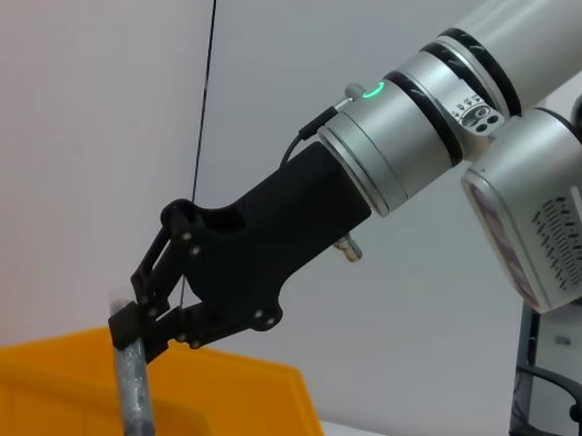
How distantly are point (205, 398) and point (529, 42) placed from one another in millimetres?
344

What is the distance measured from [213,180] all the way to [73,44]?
10.96 inches

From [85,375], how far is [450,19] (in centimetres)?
54.0

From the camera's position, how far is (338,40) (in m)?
0.800

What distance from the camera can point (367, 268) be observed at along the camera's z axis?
78.7 centimetres

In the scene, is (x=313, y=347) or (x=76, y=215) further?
(x=313, y=347)

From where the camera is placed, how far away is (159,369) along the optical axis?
0.539 m

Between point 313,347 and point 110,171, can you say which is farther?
point 313,347

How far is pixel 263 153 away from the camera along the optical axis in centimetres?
82.6

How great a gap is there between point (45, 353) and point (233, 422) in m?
0.150

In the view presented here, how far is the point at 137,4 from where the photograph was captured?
27.52 inches

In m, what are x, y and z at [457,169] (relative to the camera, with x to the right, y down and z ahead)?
(0.186, -0.055, 0.759)

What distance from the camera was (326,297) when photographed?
2.630ft

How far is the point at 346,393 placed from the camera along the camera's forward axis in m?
0.794

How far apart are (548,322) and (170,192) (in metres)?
1.897

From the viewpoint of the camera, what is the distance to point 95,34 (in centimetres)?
64.1

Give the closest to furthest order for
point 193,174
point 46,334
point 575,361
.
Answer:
point 46,334
point 193,174
point 575,361

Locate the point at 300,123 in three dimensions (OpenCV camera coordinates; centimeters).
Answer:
(1.1, -11.5, 81.3)

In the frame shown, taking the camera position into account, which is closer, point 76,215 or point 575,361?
point 76,215

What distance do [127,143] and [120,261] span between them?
0.128m

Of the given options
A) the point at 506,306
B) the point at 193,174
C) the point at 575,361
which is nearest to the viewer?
the point at 506,306

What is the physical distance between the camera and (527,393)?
94.61 inches

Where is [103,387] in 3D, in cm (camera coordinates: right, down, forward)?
(-11.4, 10.3, 40.9)
